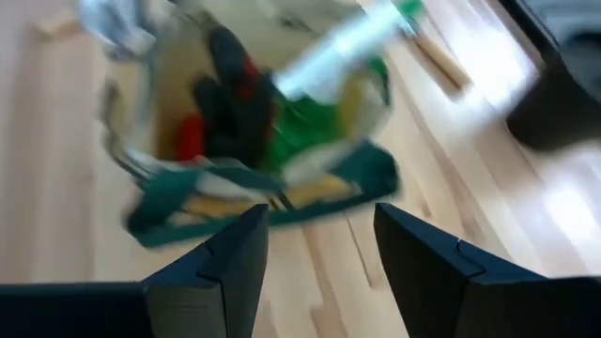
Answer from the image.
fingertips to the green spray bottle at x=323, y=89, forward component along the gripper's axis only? 95 mm
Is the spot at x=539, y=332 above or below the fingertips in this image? below
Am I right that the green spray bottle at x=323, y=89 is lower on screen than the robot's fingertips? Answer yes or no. no
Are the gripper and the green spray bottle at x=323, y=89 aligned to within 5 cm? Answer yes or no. yes
